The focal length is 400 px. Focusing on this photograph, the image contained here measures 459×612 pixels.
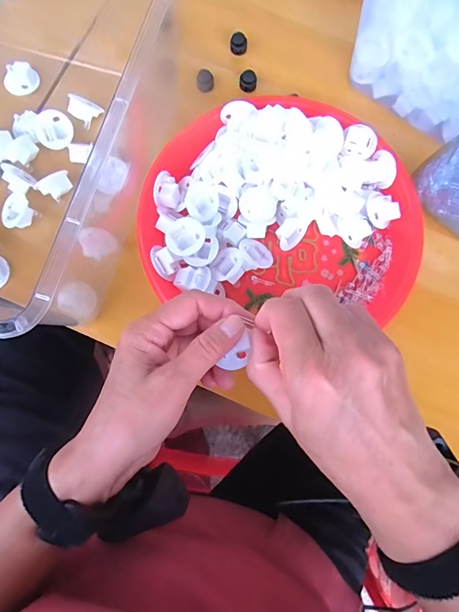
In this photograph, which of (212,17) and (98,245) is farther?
(212,17)

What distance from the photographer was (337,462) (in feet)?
0.657

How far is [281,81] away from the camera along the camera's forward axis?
41.3 centimetres

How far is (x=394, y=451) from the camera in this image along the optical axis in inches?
7.63

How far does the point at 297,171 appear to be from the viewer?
353 mm

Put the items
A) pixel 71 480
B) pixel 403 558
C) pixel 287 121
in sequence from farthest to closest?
pixel 287 121
pixel 71 480
pixel 403 558

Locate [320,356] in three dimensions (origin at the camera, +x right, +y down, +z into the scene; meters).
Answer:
(0.043, 0.024, 0.191)

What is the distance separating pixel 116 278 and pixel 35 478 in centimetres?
17.5

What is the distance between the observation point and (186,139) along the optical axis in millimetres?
359

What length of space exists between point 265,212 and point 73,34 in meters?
0.308

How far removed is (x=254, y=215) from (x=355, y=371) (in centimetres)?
20.0

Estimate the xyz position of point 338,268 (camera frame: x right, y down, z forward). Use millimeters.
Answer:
(99, -33, 359)

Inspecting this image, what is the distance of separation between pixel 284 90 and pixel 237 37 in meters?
0.067

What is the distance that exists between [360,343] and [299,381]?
0.118ft

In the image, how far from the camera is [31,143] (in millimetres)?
364

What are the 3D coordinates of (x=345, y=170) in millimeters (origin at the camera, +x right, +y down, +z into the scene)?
(103, -121, 355)

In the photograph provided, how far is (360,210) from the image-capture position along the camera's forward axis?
35.6cm

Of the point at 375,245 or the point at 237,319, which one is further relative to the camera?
the point at 375,245

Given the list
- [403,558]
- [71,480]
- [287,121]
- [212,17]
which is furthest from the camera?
[212,17]

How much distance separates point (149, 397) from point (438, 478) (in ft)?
0.510

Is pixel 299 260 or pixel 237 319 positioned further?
pixel 299 260

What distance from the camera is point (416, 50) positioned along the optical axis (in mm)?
325

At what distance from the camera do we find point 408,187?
34.6 centimetres
